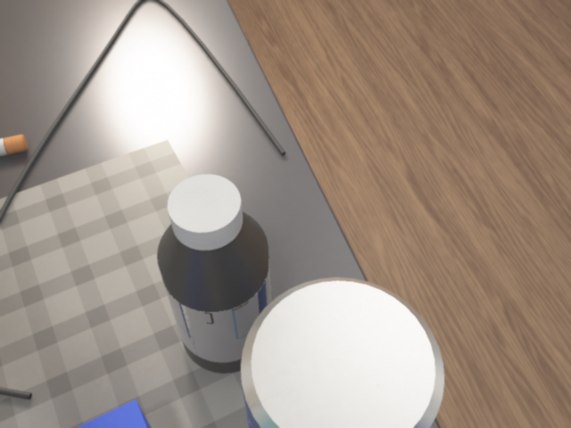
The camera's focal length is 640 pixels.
Depth check: which is nearer the camera, the surface at (276, 272) or the bottle at (213, 270)? Tell me briefly. The bottle at (213, 270), by the look of it.
Depth check: which is nearer the camera, the surface at (400, 293) or the surface at (176, 209)? Tell me briefly. The surface at (176, 209), by the look of it.
Depth check: which is nearer the camera, the surface at (390, 20) or the surface at (172, 298)? Tell me briefly. The surface at (172, 298), by the look of it.
Depth check: which is nearer the camera, the surface at (180, 272) or the surface at (385, 379)? Tell me briefly. The surface at (385, 379), by the look of it.
The surface at (385, 379) is how far from the bottle at (213, 270)? Answer in a sentence. My estimate is 86 millimeters.
